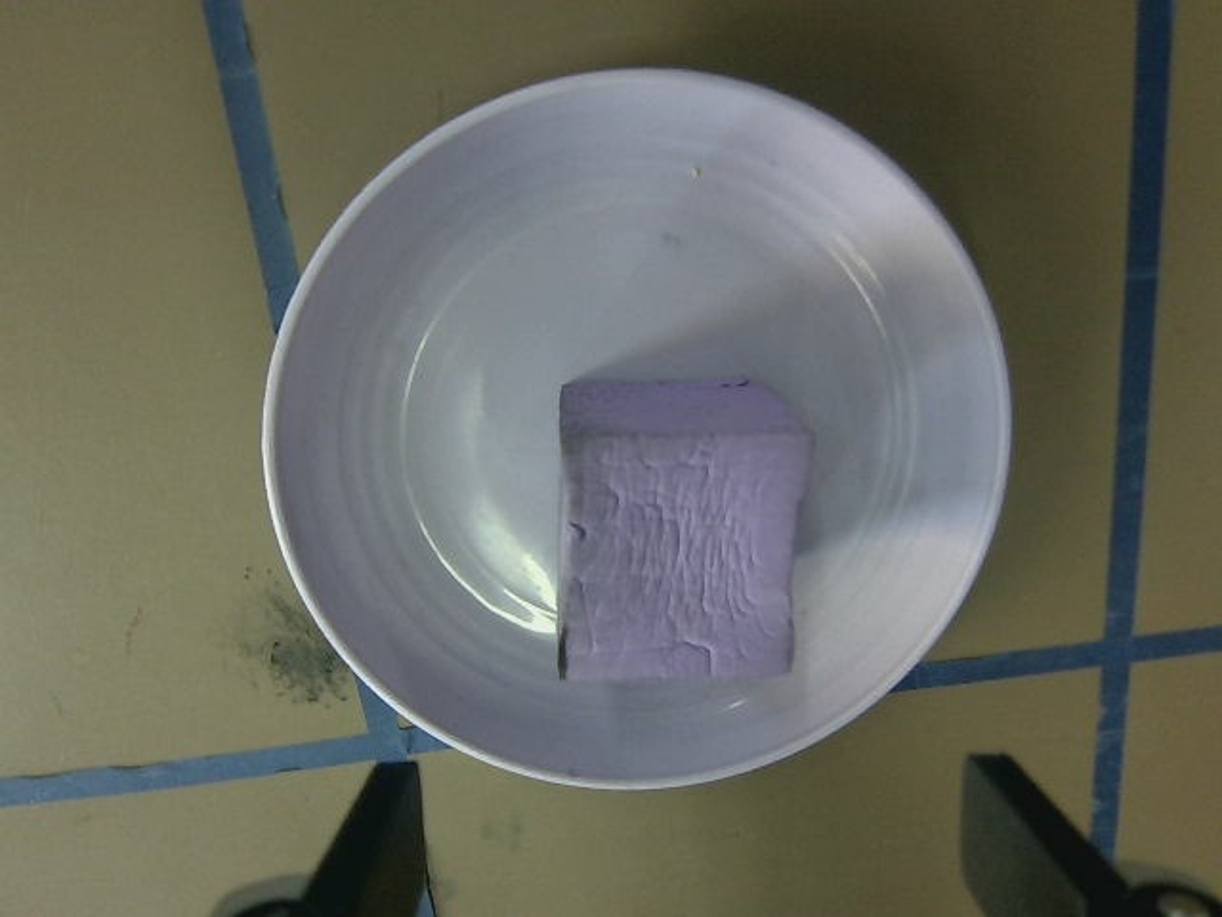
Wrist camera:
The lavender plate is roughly 19.5 centimetres across.
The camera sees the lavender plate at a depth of 25.2 centimetres.
